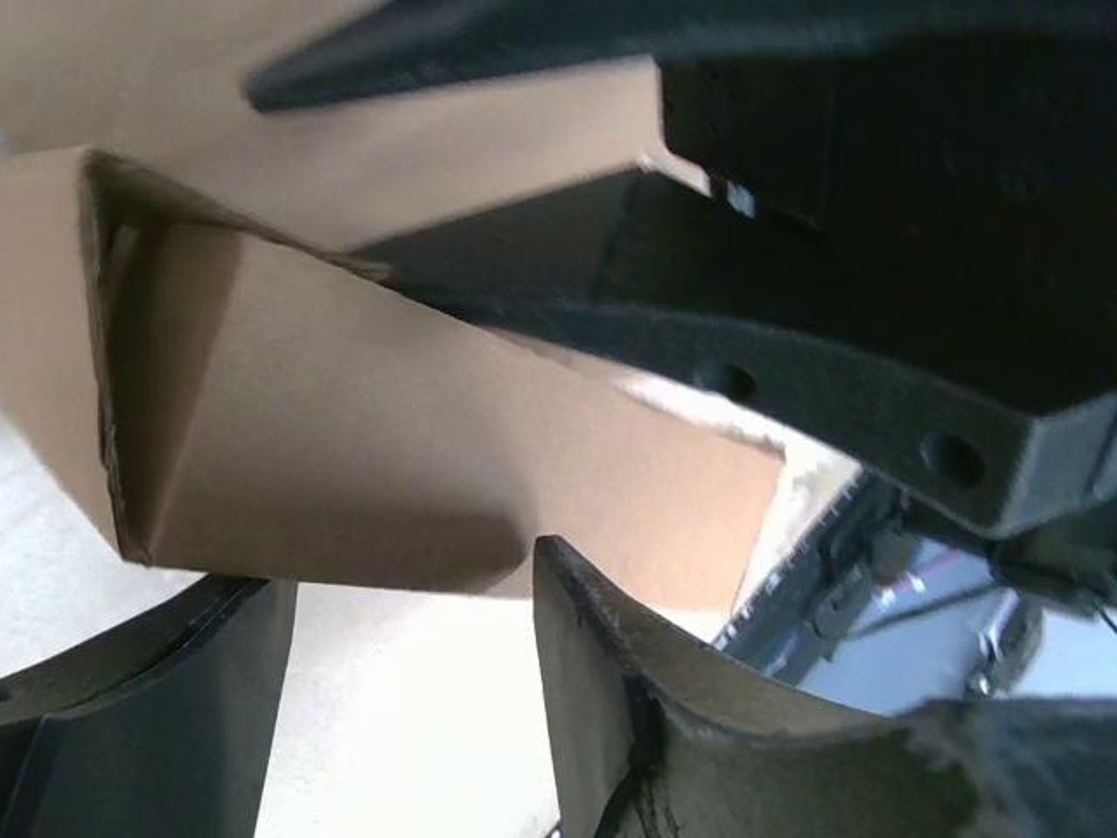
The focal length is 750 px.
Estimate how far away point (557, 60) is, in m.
0.097
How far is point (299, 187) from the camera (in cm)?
19.9
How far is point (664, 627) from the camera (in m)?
0.096
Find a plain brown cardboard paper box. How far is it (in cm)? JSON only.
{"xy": [283, 426], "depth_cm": 11.2}
